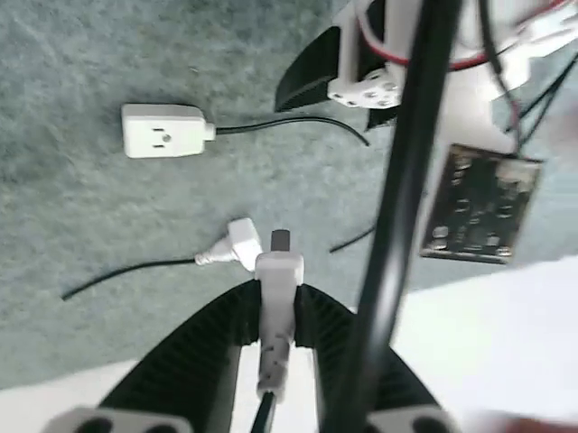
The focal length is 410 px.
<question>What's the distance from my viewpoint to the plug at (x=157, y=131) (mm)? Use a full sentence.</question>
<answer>The depth of the plug at (x=157, y=131) is 259 mm.</answer>
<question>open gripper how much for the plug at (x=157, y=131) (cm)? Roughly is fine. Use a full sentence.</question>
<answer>A gripper closing on the plug at (x=157, y=131) needs an opening of about 3 cm.</answer>
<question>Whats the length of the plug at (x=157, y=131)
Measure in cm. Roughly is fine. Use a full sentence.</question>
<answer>The length of the plug at (x=157, y=131) is about 6 cm.</answer>
